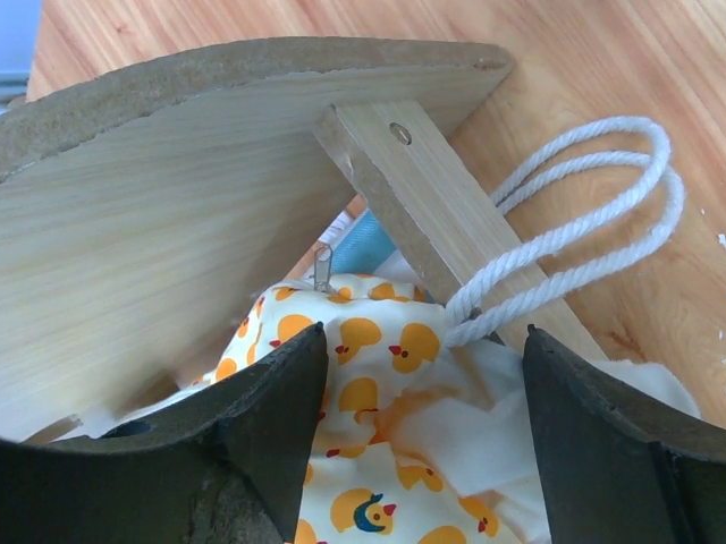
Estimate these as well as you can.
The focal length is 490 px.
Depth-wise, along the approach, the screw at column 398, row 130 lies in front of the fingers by 2.7 in.
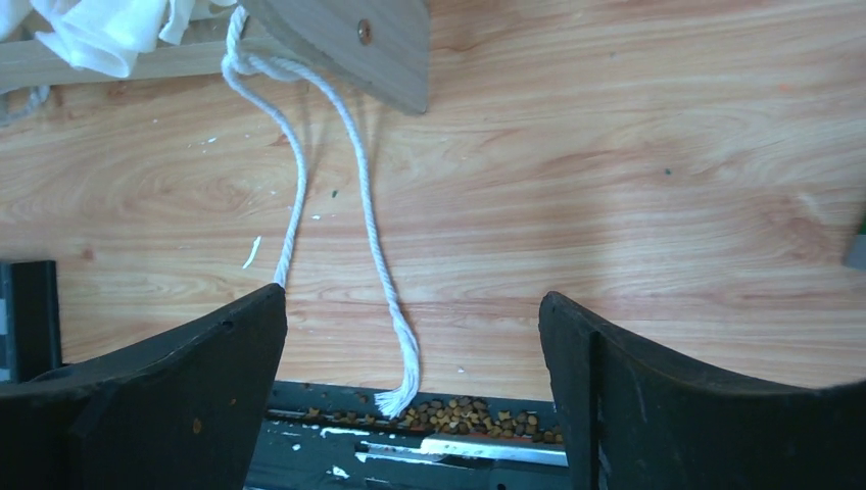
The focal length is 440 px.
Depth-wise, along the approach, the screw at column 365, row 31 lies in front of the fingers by 5.7 in.
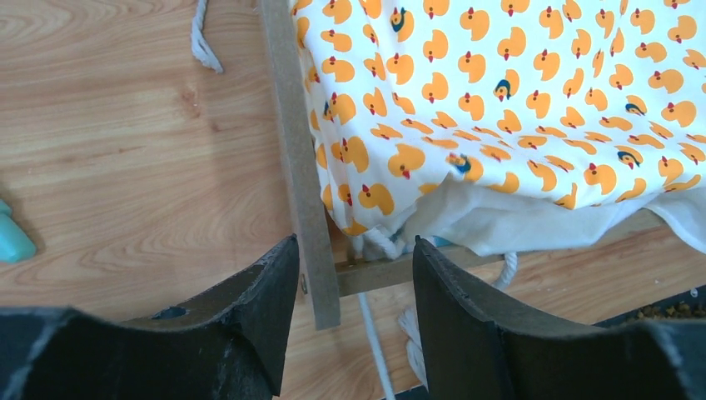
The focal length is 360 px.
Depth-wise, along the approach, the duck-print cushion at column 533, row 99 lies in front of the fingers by 3.6 in.
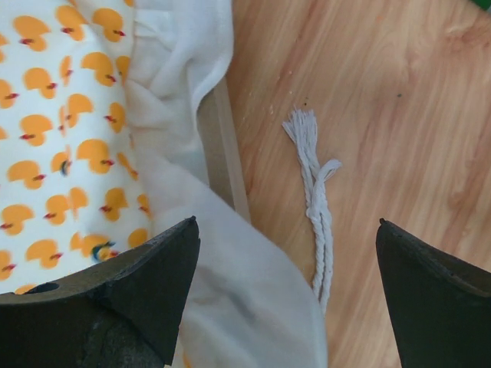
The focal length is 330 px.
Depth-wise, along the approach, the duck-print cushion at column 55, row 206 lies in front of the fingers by 0.9 in.
